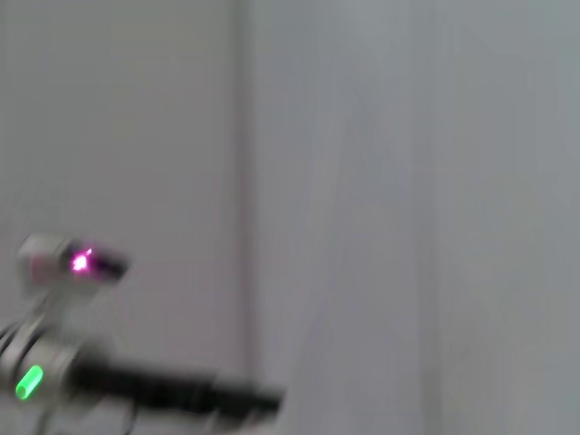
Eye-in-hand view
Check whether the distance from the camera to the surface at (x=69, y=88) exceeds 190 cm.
No.
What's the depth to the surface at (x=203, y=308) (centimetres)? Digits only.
84.3
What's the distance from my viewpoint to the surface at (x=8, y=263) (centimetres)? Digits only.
74.8
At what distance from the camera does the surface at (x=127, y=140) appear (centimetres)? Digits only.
77.9
